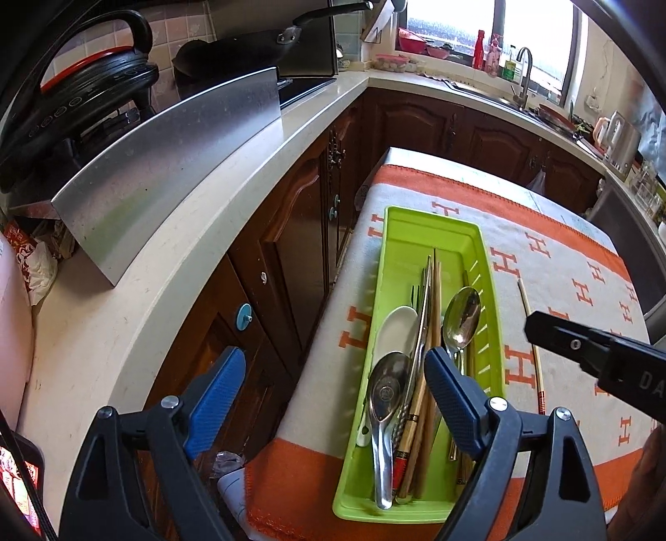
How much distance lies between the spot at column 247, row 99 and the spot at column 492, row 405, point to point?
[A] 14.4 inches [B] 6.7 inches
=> [A]
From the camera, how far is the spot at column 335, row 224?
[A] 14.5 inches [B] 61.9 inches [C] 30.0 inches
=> [C]
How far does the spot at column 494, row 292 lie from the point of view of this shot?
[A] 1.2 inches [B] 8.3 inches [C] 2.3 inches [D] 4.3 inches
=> [B]
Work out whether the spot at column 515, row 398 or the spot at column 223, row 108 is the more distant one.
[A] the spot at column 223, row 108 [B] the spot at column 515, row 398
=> [A]
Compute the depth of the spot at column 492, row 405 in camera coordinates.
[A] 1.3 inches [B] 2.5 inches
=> [B]
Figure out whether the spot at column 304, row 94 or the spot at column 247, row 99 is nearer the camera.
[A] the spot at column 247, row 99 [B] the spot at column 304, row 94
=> [A]
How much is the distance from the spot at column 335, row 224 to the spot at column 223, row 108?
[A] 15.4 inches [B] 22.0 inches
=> [B]
